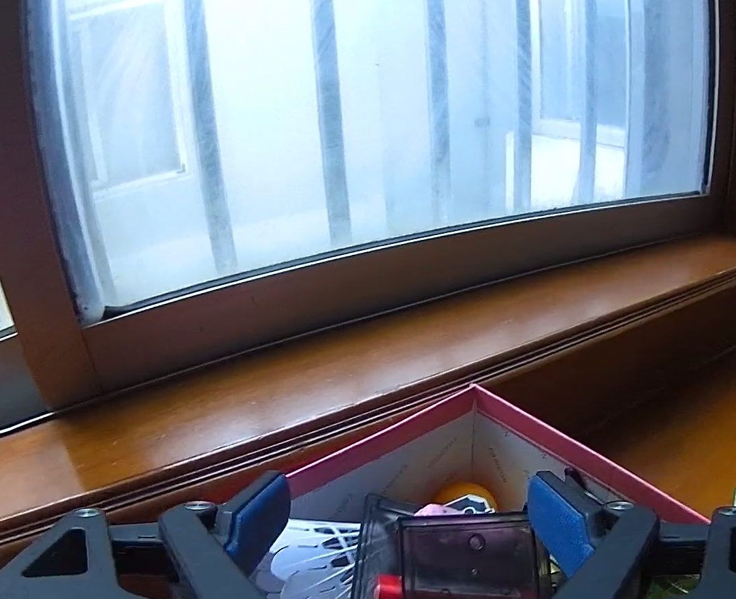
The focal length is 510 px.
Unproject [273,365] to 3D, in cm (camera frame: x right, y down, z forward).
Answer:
(-6.0, 4.1, 31.7)

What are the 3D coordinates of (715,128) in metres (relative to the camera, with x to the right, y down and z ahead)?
(0.403, -0.218, 0.480)

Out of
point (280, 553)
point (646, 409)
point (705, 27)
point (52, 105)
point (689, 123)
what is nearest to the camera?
point (280, 553)

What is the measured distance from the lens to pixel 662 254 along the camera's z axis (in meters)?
0.456

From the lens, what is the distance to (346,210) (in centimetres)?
49.5

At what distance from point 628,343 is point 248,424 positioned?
0.275 metres

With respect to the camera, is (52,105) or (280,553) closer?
(280,553)

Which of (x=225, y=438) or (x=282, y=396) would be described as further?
(x=282, y=396)

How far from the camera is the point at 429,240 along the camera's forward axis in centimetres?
37.6

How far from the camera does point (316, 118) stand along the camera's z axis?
454 mm

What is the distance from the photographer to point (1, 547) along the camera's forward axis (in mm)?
188

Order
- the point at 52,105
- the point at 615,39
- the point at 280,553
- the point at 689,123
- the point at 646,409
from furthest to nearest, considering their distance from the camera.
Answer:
the point at 615,39, the point at 689,123, the point at 646,409, the point at 52,105, the point at 280,553

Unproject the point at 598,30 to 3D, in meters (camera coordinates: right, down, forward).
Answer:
(0.283, -0.356, 0.542)

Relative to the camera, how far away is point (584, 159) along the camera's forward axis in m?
0.603

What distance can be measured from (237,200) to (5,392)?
257mm

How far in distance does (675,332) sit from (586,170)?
1.006 feet

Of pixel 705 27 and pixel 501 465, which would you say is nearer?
pixel 501 465

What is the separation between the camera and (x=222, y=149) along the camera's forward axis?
426 mm

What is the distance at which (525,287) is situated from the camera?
0.398 meters

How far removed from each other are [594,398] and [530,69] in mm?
385

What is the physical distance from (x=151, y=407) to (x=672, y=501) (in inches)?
11.16

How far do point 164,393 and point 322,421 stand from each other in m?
0.109

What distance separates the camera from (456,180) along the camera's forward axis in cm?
53.6
